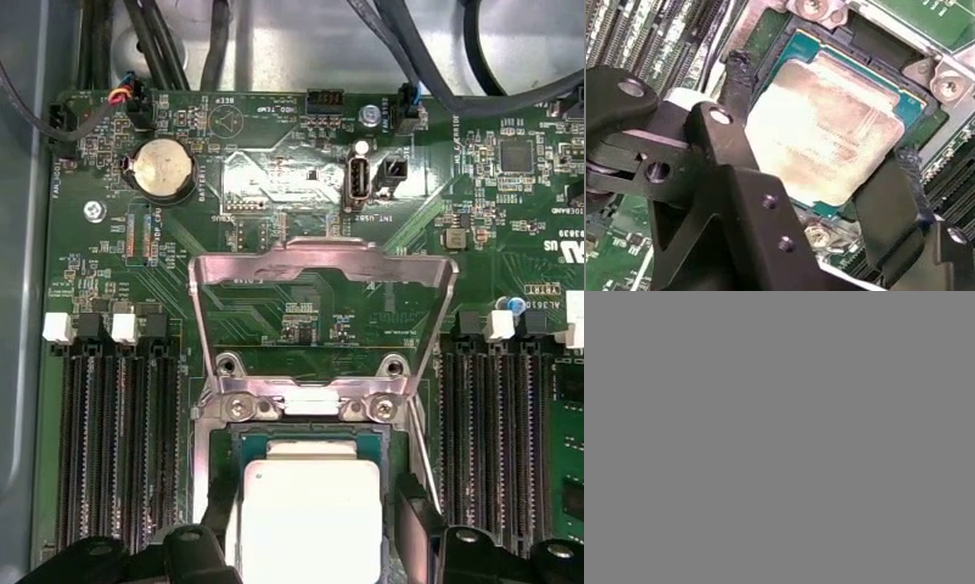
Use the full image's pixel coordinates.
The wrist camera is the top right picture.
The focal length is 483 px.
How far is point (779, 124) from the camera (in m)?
0.144
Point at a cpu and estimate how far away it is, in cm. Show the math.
Position in the image: (821, 135)
Edges: (763, 90), (879, 162)
Span in the image = sqrt((879 - 763)^2 + (162 - 90)^2) = 137 px
True span ≈ 4.2 cm
Distance from the camera = focal length * true span / span in the image = 483 * 4.2 / 137 = 14.8 cm
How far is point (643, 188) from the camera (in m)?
0.102
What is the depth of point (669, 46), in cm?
13.9
